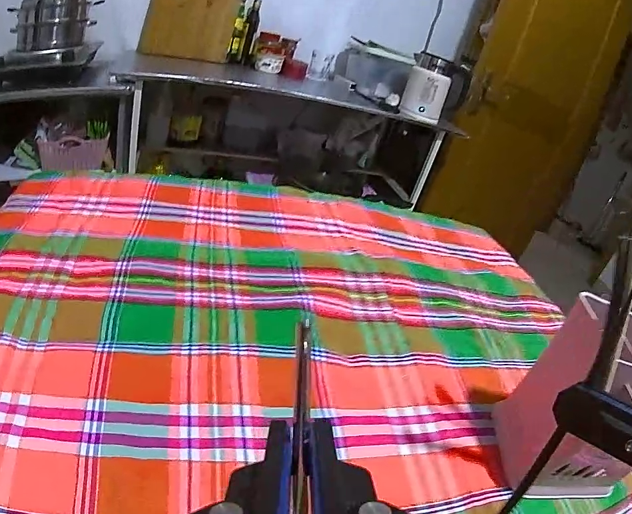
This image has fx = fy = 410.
[request] The spot at (x=252, y=57) — depth?
[reply] around 4.5 ft
[request] Depth-wise, how much farther is the spot at (x=144, y=37) than the spot at (x=52, y=167)?
[reply] around 0.8 ft
[request] depth from camera for the spot at (x=512, y=162)
[reply] around 5.4 ft
